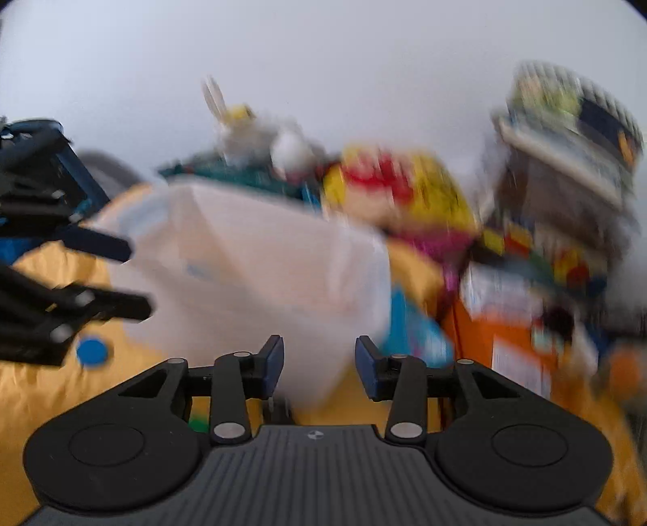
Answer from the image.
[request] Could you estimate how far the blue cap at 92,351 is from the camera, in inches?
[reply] It's 9.6 inches away.
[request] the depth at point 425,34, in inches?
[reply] I'd estimate 17.8 inches.
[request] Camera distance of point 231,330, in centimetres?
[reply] Approximately 23.1 centimetres.
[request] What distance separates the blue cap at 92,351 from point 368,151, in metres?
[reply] I'd say 0.490 metres.
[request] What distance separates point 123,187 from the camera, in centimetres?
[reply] Depth: 85.0 centimetres.
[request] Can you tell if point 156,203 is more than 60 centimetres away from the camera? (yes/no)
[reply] no
